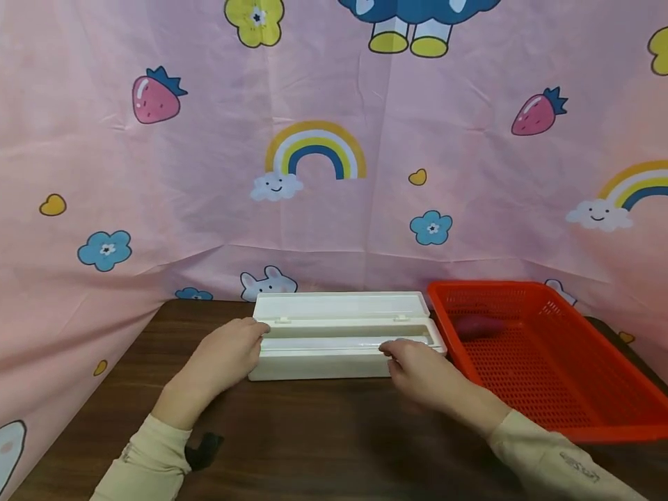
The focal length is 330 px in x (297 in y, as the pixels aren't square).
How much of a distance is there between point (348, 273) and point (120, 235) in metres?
0.43

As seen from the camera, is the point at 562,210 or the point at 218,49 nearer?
the point at 218,49

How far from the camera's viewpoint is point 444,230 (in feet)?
2.13

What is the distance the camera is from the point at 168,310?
0.75 meters

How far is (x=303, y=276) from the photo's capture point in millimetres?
750

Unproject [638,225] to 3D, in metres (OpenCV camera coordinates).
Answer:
(0.527, -0.048, 0.570)

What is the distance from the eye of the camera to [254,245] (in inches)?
28.14

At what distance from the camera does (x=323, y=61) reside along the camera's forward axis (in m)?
0.52

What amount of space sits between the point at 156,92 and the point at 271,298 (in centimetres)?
42.9

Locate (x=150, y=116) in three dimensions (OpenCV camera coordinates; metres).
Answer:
(-0.292, -0.236, 0.534)

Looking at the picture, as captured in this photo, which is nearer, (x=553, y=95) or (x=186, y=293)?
(x=553, y=95)

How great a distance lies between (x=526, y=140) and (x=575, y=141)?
8.0 centimetres

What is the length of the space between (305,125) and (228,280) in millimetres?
408

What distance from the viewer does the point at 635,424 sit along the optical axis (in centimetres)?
47.8

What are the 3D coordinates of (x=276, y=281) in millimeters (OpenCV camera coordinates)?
(-129, 78, 760)

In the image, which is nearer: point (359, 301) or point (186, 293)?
point (359, 301)

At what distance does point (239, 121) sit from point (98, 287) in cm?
38.6

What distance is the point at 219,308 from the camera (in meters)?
0.78

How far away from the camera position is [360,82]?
0.53 meters

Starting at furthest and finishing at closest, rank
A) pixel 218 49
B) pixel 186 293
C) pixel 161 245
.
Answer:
pixel 186 293
pixel 161 245
pixel 218 49

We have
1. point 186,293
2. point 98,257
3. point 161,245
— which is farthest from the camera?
point 186,293

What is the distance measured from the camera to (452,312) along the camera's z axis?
2.332ft

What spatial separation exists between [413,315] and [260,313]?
0.945 ft
